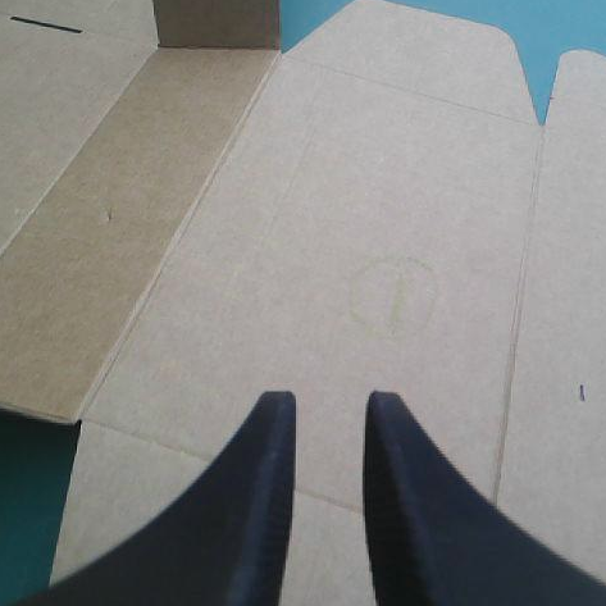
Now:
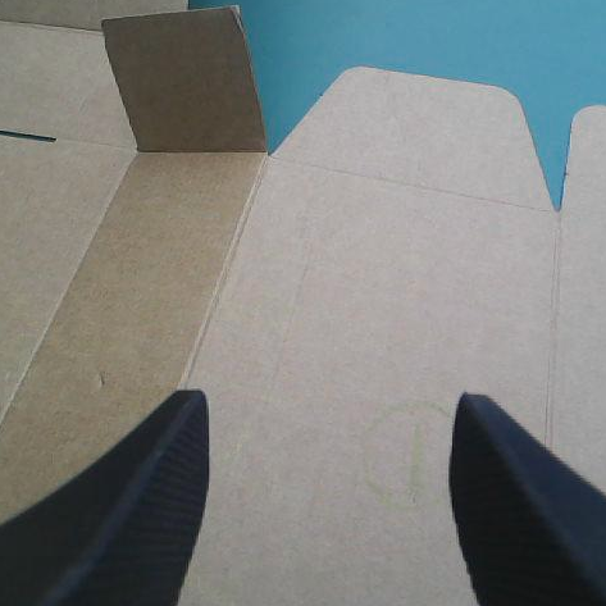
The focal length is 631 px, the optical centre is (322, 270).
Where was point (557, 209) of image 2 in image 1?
[541, 123]
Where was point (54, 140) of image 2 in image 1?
[80, 31]
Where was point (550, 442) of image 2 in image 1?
[521, 297]
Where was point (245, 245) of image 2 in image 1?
[253, 125]
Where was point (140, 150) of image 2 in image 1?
[161, 46]
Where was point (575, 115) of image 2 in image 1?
[562, 55]
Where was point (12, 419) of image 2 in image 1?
[19, 241]
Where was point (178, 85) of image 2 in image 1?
out of view
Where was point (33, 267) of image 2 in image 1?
[51, 126]
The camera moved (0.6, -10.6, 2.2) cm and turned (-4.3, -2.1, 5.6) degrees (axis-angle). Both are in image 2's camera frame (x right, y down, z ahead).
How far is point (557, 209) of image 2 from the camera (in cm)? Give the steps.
In image 1: (541, 123)
Lens distortion: small
Without the rotation = (541, 123) rotated by (4.3, 2.1, -5.6) degrees = (554, 47)
Disparity in y = 47 − 209 = -162 px
Pixels from centre = 47 − 270 = -223 px
Depth = (focal length × move down − pixels from centre × move ahead) / disparity = (631 × (-10.6) − (-223) × 2.2) / (-162) = (-6688.6 − (-490.6)) / (-162) = -6198 / (-162) = 38.3 cm
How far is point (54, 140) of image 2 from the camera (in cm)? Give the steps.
In image 1: (80, 31)
Lens distortion: small
Without the rotation = (80, 31) rotated by (4.3, 2.1, -5.6) degrees = (75, 4)
Disparity in y = 4 − 140 = -136 px
Pixels from centre = 4 − 270 = -266 px
Depth = (focal length × move down − pixels from centre × move ahead) / disparity = (631 × (-10.6) − (-266) × 2.2) / (-136) = (-6688.6 − (-585.2)) / (-136) = -6103.4 / (-136) = 44.9 cm
